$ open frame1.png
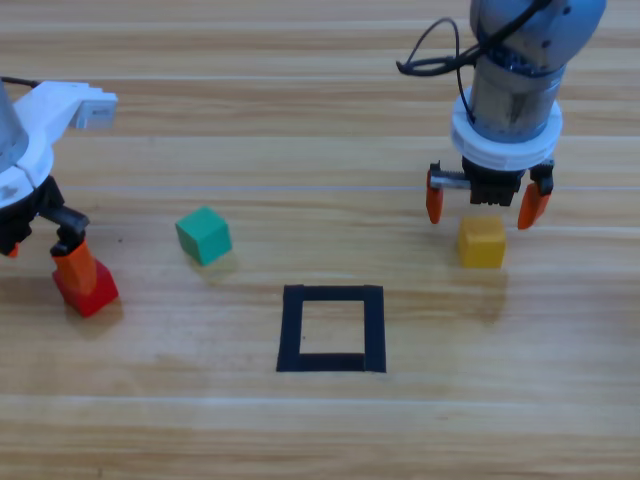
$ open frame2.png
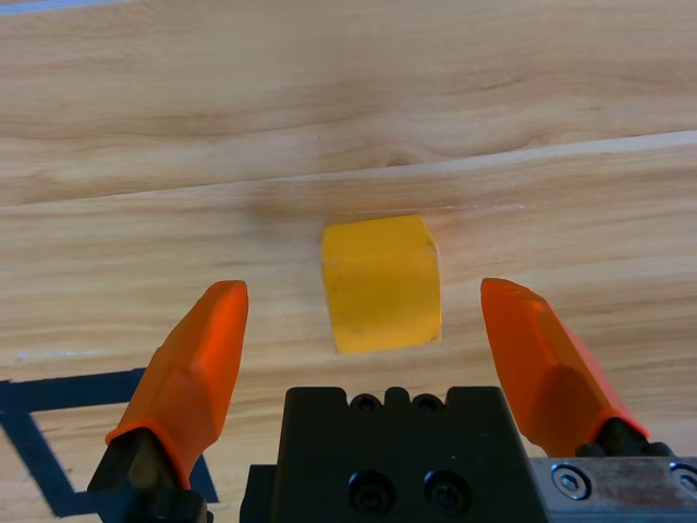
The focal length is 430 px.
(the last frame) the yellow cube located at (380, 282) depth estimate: 5.8 inches.
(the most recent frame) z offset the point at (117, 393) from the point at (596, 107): 2.2 inches.
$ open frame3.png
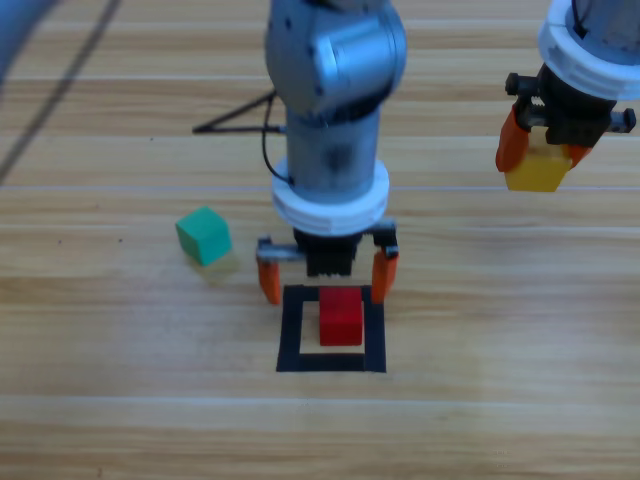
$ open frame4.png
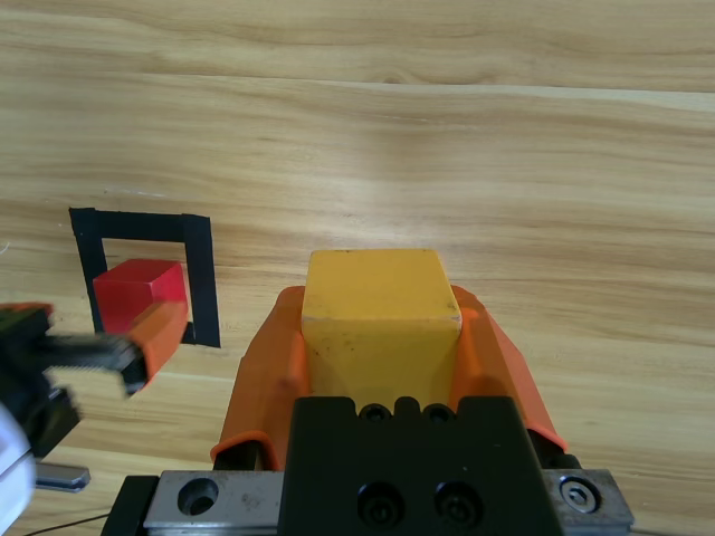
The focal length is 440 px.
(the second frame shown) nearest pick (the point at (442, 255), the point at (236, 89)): The point at (236, 89).
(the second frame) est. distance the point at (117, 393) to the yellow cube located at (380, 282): 6.2 inches.
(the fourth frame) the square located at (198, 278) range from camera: 12.3 inches.
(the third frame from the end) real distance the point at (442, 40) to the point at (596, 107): 2.5 inches.
